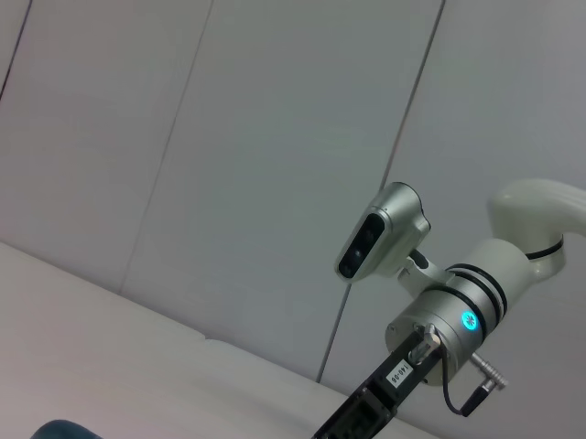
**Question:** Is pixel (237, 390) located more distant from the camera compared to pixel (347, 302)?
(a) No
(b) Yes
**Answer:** (a) No

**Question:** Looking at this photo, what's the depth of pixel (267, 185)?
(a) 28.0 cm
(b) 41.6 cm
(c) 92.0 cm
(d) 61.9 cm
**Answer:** (c) 92.0 cm

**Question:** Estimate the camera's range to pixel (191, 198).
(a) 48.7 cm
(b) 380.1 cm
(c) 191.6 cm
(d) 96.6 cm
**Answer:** (d) 96.6 cm

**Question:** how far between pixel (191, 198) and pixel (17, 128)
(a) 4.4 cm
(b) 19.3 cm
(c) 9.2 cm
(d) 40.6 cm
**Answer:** (d) 40.6 cm

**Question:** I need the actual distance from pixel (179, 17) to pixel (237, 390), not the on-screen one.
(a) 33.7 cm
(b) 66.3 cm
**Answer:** (b) 66.3 cm

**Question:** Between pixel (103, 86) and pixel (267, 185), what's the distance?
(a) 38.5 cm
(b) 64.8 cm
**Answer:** (a) 38.5 cm

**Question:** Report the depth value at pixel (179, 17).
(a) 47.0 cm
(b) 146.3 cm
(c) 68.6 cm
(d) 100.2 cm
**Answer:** (d) 100.2 cm

